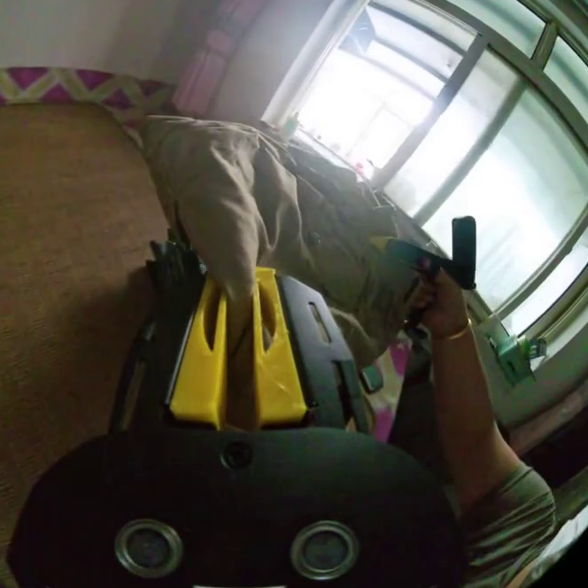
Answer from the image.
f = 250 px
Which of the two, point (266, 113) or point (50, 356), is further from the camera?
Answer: point (266, 113)
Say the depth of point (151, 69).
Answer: about 38.1 in
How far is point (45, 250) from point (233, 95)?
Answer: about 55.6 in
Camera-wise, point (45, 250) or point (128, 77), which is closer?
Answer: point (45, 250)
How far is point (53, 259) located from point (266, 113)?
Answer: about 52.9 in
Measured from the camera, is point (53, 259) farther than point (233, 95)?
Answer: no
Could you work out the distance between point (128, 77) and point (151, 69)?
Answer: about 6.5 in
